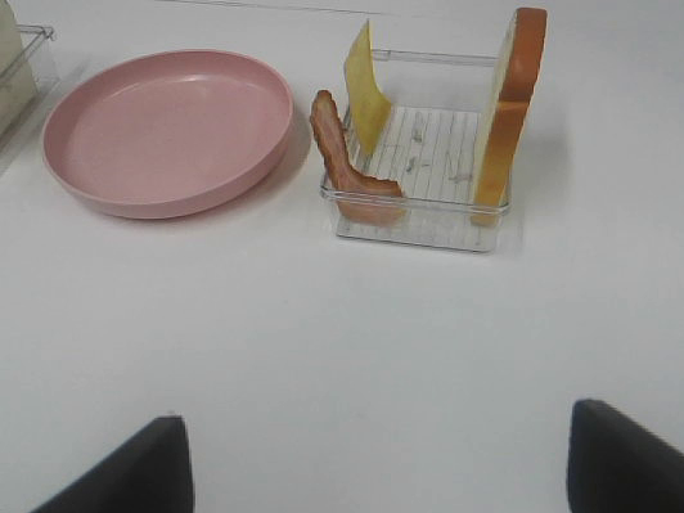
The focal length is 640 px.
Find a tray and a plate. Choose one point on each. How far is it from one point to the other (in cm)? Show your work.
Tray: pixel (437, 90), depth ~ 57.1 cm
Plate: pixel (166, 135), depth ~ 55.7 cm
Gap in the image plane ~ 23.9 cm
Depth gap = 57.1 - 55.7 = 1.4 cm
Straight-line distance = sqrt(gap in the image plane**2 + depth gap**2) = sqrt(23.9**2 + 1.4**2) = 23.9 cm
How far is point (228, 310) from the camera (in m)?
0.442
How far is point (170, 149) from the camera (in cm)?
54.5
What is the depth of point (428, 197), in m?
0.509
